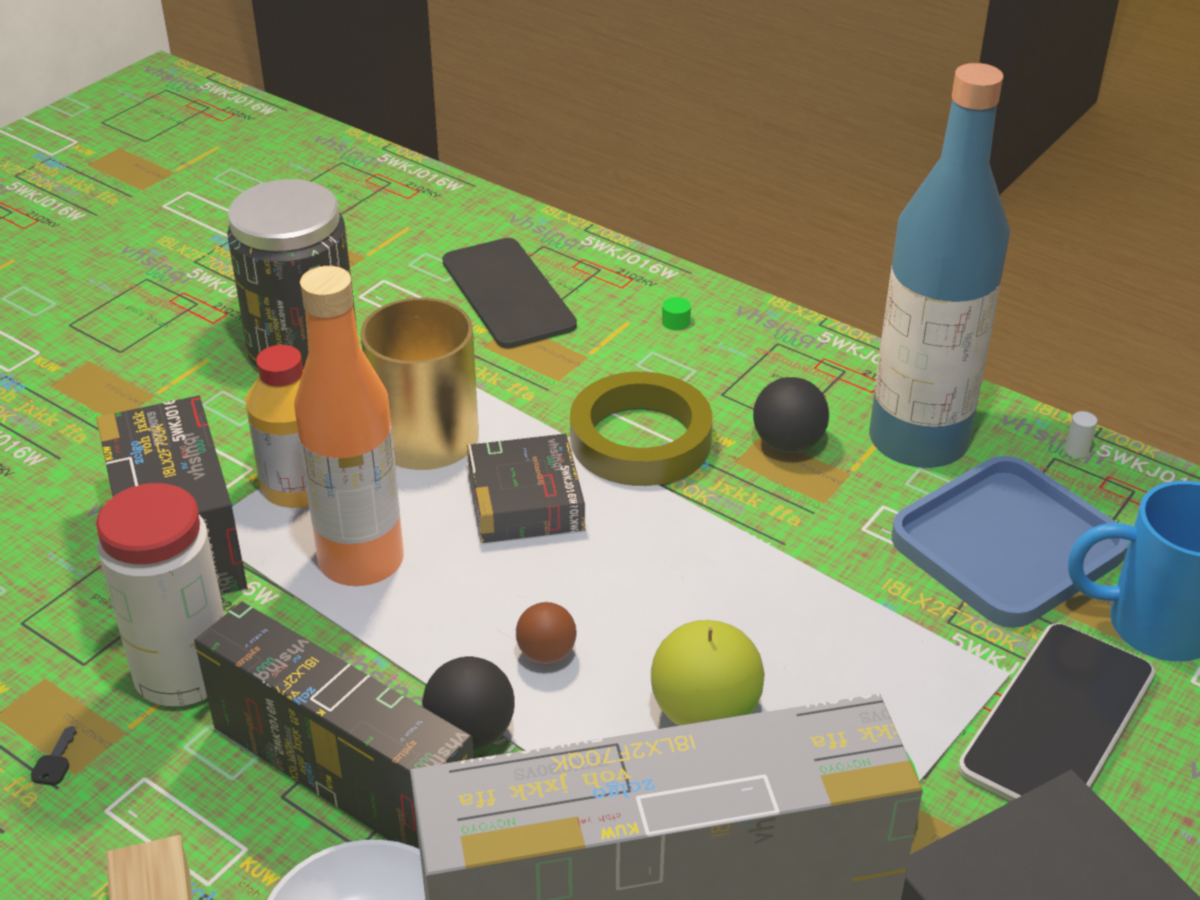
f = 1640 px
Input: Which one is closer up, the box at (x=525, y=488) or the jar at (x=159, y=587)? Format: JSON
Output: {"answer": "jar"}
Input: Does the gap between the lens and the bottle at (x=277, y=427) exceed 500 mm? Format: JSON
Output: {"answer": true}
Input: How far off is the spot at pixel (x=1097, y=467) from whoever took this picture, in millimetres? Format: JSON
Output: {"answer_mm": 1217}
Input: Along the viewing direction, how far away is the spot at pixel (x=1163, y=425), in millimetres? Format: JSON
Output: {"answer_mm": 2632}
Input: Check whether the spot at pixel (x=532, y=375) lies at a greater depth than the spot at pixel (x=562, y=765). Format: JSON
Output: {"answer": true}
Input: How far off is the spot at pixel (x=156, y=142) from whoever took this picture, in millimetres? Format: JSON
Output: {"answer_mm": 1581}
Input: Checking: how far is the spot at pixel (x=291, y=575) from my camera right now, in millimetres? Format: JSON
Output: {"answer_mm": 1126}
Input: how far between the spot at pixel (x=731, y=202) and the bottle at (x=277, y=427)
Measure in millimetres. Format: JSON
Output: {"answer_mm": 2119}
